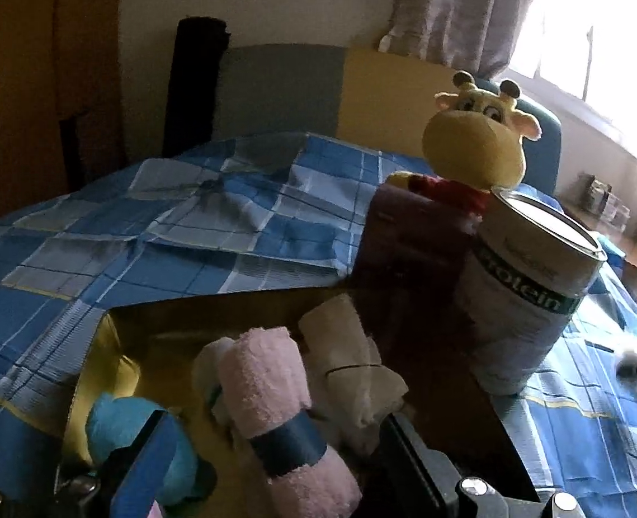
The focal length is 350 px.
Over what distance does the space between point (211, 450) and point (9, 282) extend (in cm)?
40.5

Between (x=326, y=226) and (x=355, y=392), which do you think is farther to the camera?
(x=326, y=226)

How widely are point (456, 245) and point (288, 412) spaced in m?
0.23

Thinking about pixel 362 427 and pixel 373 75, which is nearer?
pixel 362 427

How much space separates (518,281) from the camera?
9.65 inches

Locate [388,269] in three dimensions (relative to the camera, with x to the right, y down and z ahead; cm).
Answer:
(7.1, 0.9, 34.3)

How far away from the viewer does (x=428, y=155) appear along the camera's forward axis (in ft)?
1.12

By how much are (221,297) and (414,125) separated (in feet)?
2.85

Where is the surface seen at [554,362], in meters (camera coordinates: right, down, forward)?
(0.303, 0.110, 0.344)

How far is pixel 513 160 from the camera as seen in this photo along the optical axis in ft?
0.96

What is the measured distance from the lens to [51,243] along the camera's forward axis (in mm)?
432

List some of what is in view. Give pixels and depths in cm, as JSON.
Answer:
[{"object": "beige roll", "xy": [348, 357], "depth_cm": 24.2}, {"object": "open cardboard box", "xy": [107, 357], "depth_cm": 23.7}, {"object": "dark maroon box", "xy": [409, 245], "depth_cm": 32.9}, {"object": "pink rolled towel", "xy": [263, 373], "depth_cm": 17.6}, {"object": "blue plush", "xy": [128, 425], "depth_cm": 14.7}, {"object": "yellow plush giraffe", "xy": [475, 139], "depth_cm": 28.8}]

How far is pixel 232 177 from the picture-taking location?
64.6 cm

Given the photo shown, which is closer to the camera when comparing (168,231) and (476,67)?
(168,231)

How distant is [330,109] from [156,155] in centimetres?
76.3

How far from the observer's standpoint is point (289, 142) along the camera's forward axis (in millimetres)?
745

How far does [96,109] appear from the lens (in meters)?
1.01

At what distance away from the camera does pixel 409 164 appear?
2.721ft
